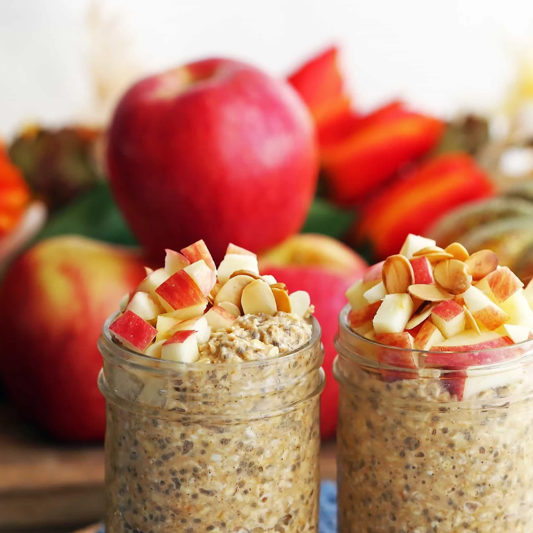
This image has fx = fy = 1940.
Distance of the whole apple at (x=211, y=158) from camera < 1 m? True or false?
true
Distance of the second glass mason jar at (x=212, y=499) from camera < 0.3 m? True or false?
false
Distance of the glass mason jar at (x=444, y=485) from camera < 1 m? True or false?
true
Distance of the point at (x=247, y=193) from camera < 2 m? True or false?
true
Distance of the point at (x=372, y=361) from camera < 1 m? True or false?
true
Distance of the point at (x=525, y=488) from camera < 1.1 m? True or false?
true
